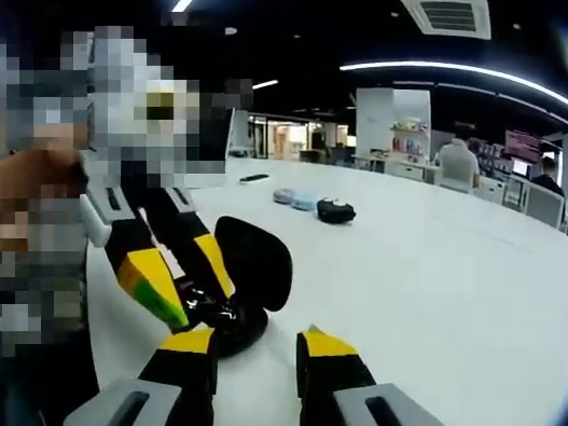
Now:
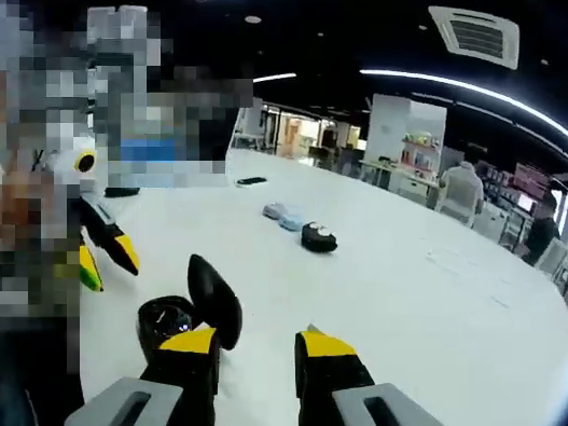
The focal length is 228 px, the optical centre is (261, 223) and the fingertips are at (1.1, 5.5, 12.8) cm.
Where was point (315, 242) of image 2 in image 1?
[332, 213]
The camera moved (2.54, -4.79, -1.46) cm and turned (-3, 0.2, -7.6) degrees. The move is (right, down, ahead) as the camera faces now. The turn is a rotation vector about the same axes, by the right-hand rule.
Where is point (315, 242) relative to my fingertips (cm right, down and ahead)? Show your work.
Match in image 1: (332, 213)
Lens distortion: small
Without the rotation = (332, 213) rotated by (3, -0.2, 7.6) degrees = (333, 211)
Parallax in y = 211 - 242 = -31 px
Pixels from centre = 211 - 223 = -12 px
Depth = (focal length · move down - pixels from centre · move ahead) / parallax = (228 · (-4.79) - (-12) · (-1.46)) / (-31) = (-1092.12 - 17.52) / (-31) = -1109.64 / (-31) = 35.8 cm
Right of the camera = (x - centre x) · depth / focal length = (315 - 261) · 35.8 / 228 = 8.5 cm
Down from the camera = (y - centre y) · depth / focal length = (242 - 223) · 35.8 / 228 = 3.0 cm
From the fingertips = (right, down, depth) - fingertips = (8.5, 3.0, 35.8) - (1.1, 5.5, 12.8) = (7.4, -2.5, 23.0) cm
Would closing now pinch that exact spot? no
